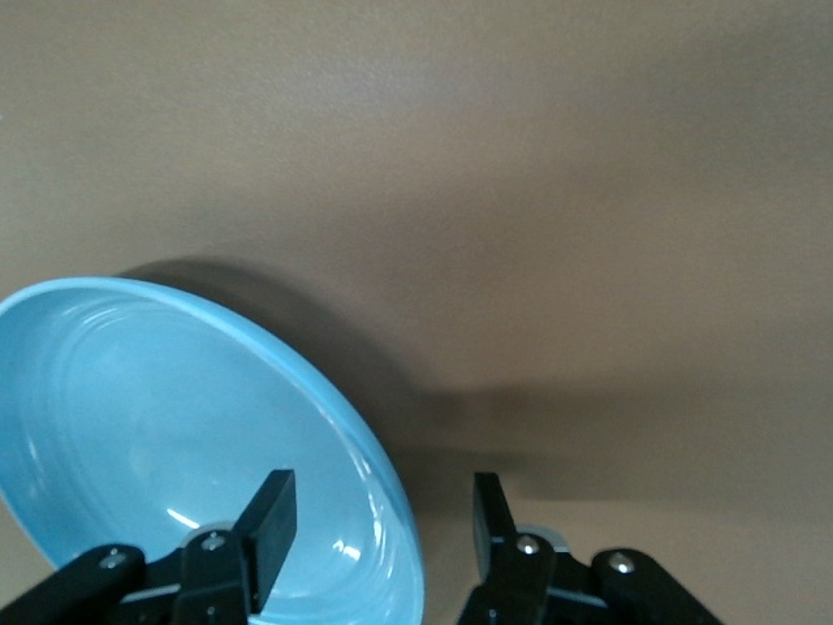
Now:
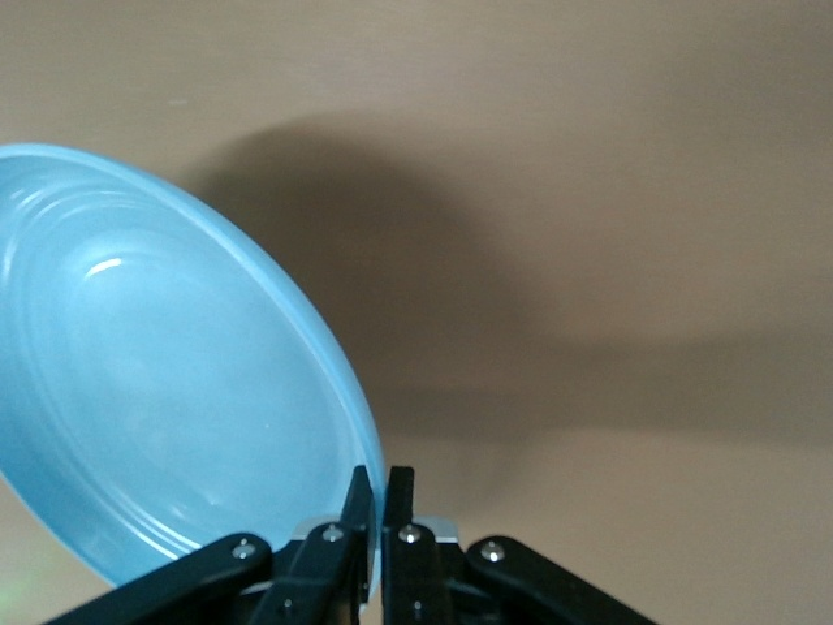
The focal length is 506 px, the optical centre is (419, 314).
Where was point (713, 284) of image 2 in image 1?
[610, 311]
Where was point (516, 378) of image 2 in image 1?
[405, 429]
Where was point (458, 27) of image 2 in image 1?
[292, 21]
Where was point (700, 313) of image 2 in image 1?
[600, 345]
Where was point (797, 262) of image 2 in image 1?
[698, 281]
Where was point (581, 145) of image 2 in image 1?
[442, 152]
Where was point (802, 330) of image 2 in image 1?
[714, 361]
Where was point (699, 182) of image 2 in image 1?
[579, 191]
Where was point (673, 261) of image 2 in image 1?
[562, 285]
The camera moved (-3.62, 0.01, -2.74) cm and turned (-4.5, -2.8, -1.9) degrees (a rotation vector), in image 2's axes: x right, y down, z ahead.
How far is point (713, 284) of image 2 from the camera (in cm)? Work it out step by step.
In image 1: (610, 311)
Lens distortion: small
Corrected for the turn = (610, 311) rotated by (4.5, 2.8, 1.9) degrees = (640, 278)
Disparity in x = 640 - 713 = -73 px
Pixels from centre = 640 - 419 = 221 px
Depth = (focal length × move right - pixels from centre × move ahead) / disparity = (506 × (-3.62) - 221 × (-2.74)) / (-73) = (-1831.72 - (-605.54)) / (-73) = -1226.18 / (-73) = 16.8 cm
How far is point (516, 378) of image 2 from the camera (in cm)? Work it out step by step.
In image 1: (405, 429)
Lens distortion: small
Corrected for the turn = (405, 429) rotated by (4.5, 2.8, 1.9) degrees = (427, 388)
Disparity in x = 427 - 516 = -89 px
Pixels from centre = 427 - 419 = 8 px
Depth = (focal length × move right - pixels from centre × move ahead) / disparity = (506 × (-3.62) - 8 × (-2.74)) / (-89) = (-1831.72 - (-21.92)) / (-89) = -1809.8 / (-89) = 20.3 cm
